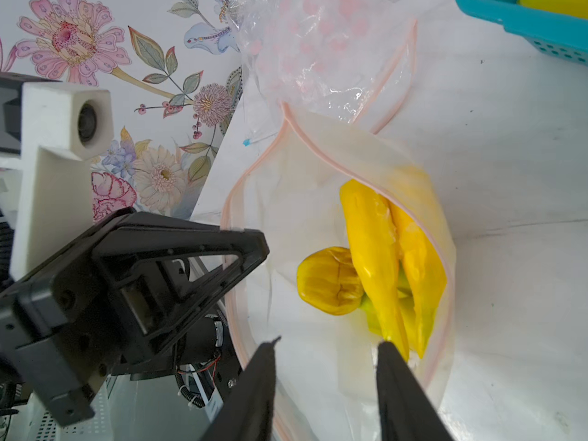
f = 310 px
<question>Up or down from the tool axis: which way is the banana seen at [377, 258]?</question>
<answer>Down.</answer>
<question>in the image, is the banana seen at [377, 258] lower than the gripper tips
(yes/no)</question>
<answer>No.</answer>
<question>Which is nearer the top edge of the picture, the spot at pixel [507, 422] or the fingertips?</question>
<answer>The fingertips.</answer>
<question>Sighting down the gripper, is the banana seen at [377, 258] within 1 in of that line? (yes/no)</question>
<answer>No.</answer>
